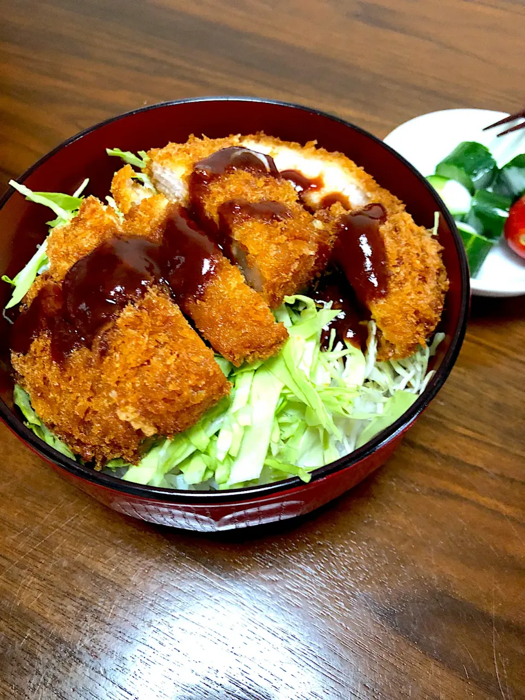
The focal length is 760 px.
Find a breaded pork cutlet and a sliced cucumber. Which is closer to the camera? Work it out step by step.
Breaded pork cutlet: at (125, 365), depth ≈ 21.6 cm
Sliced cucumber: at (469, 166), depth ≈ 31.2 cm
Depths: 21.6 < 31.2
Closer: breaded pork cutlet
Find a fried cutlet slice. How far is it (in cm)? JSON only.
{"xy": [397, 237], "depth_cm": 24.6}
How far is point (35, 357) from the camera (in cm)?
23.1
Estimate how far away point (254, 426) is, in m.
0.232
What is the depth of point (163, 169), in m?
0.264
